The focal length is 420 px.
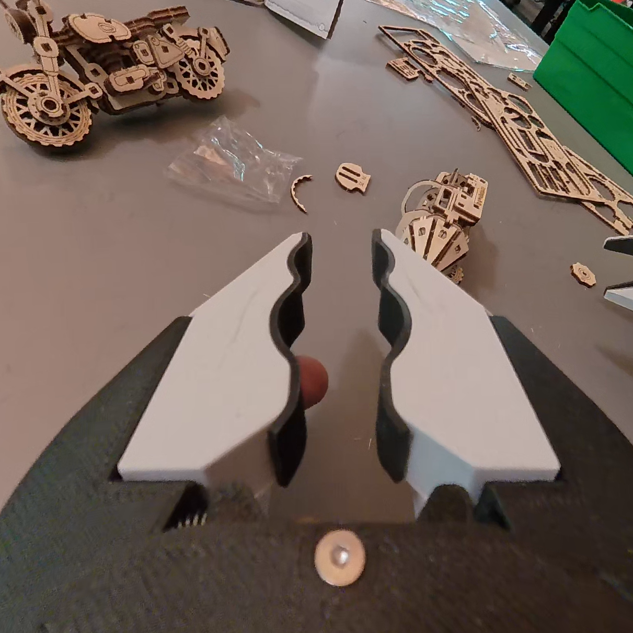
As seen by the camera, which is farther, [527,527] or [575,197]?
[575,197]

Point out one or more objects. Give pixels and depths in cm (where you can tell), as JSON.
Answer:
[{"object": "built wooden motorcycle", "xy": [101, 71], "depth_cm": 20.5}, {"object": "clear plastic bag", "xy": [234, 163]}]

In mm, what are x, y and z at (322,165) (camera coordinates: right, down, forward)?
(5, -101, 267)

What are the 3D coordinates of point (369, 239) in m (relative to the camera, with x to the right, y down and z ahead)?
(0.032, -0.048, 0.243)

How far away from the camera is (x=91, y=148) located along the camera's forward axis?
214 mm

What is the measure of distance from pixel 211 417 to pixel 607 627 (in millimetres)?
59

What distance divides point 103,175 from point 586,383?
28.3cm

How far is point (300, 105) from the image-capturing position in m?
0.294

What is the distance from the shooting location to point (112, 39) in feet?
0.662

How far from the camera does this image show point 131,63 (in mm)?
219

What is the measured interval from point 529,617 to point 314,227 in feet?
0.676

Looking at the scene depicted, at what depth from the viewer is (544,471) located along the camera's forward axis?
6.4cm

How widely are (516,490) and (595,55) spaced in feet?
1.868

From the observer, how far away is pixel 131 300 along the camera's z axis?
7.06 inches

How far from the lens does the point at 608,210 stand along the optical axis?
36.5 centimetres

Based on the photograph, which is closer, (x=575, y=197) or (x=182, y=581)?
(x=182, y=581)

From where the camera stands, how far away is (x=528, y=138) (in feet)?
1.262
